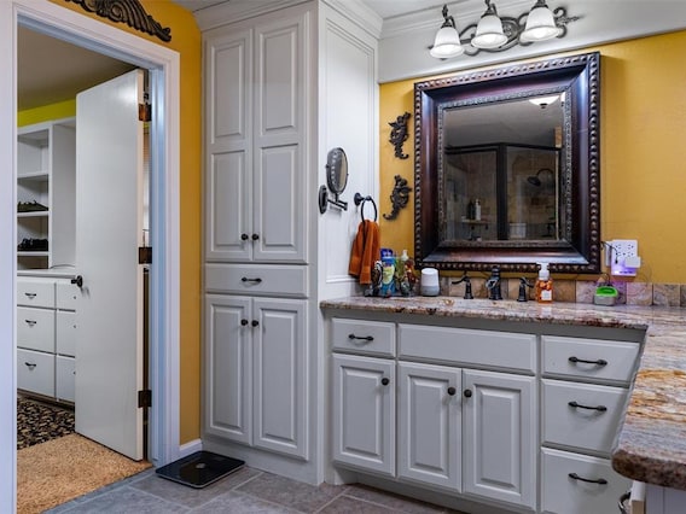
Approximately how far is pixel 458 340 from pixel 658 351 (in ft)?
3.21

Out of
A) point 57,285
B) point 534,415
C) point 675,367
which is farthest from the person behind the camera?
point 57,285

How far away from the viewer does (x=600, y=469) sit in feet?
5.91

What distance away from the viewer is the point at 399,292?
2.63m

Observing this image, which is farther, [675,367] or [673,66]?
[673,66]

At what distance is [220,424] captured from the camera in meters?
2.68

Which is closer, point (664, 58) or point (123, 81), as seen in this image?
point (664, 58)

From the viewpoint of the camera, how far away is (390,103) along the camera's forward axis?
2.85 metres

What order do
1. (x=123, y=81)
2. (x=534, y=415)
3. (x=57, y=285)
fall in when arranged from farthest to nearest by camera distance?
(x=57, y=285)
(x=123, y=81)
(x=534, y=415)

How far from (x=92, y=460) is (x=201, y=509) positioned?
0.88 metres

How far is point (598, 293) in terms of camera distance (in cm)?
225

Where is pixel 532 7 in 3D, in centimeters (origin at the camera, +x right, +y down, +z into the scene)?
(89, -118, 240)

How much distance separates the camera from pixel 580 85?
2323 millimetres

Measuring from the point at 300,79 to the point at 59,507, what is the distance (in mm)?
2178

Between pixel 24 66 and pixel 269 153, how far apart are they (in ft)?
6.81

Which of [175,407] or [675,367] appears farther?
[175,407]

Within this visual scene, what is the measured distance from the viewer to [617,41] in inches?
89.8

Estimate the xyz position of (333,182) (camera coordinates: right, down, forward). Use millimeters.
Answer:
(-44, -361, 2475)

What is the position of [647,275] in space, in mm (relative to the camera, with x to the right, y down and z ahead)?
(1339, 82, 2230)

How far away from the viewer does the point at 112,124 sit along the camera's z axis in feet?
9.11

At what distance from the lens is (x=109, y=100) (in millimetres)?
2809

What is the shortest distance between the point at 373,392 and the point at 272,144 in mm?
1284

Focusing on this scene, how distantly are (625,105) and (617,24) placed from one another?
0.36 metres
